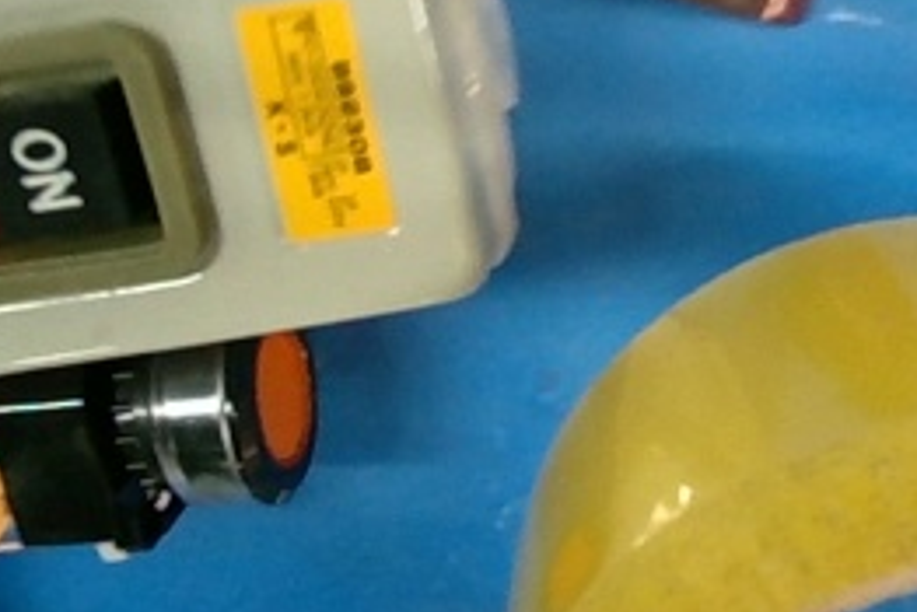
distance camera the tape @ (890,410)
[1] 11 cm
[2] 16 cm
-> [1] 11 cm
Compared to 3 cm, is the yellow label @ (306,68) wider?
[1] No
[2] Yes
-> [1] No
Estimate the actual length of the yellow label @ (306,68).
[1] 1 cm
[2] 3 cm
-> [2] 3 cm
